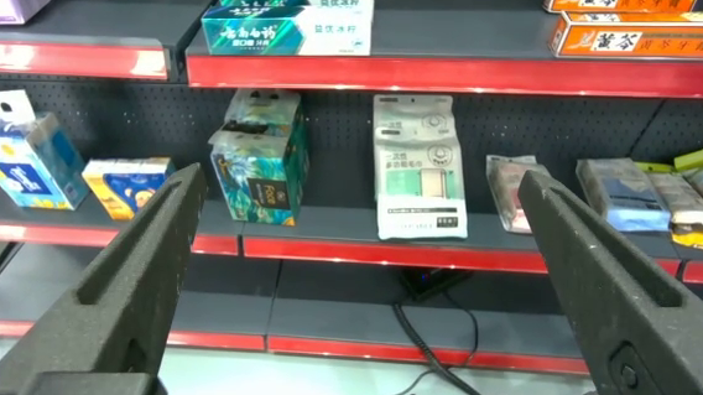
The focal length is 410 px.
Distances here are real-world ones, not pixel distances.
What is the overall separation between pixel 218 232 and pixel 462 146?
0.584 m

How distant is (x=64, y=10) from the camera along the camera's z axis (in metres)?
0.576

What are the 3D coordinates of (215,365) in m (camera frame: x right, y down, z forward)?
(-0.366, 0.456, 1.074)

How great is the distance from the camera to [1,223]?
0.793 meters

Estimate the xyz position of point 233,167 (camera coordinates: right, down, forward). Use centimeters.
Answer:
(-20.6, -5.1, 70.1)

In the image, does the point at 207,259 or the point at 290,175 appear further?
the point at 207,259

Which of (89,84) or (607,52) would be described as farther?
(89,84)

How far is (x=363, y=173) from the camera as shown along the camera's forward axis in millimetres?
930

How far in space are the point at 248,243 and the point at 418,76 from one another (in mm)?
468

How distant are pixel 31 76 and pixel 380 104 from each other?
765 mm

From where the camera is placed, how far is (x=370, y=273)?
3.799 ft

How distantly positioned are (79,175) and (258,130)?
0.423 meters

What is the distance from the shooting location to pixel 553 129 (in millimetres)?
935

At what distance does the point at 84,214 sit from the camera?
809mm

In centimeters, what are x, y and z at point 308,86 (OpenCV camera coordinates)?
(-5.5, -14.3, 52.1)

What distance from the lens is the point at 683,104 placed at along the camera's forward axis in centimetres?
88.6

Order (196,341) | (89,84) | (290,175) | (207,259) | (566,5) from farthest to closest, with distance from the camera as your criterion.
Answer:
(207,259) → (196,341) → (89,84) → (290,175) → (566,5)

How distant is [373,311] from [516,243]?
44.4cm

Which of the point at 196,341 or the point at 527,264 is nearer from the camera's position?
the point at 527,264

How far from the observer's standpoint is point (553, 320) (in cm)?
112.7

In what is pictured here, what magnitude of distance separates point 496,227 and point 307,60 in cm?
53.2

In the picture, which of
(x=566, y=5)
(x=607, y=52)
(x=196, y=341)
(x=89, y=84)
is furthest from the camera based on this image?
(x=196, y=341)

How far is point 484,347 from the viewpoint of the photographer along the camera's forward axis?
1062 millimetres
